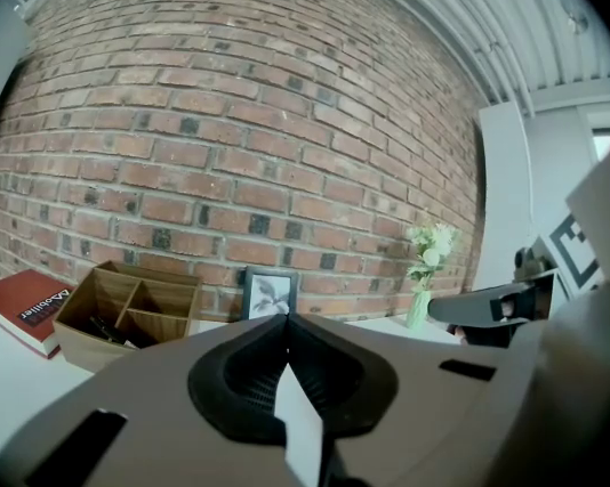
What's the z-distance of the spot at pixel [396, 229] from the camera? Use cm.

Maybe 49.5 cm.

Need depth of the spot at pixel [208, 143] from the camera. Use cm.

Looks like 27.3 cm.

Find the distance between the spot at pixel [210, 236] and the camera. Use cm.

It's 30.6 cm away.

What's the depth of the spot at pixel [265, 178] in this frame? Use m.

About 0.329 m.

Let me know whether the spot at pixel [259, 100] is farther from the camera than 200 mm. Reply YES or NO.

YES.

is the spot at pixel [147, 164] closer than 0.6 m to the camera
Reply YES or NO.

YES.

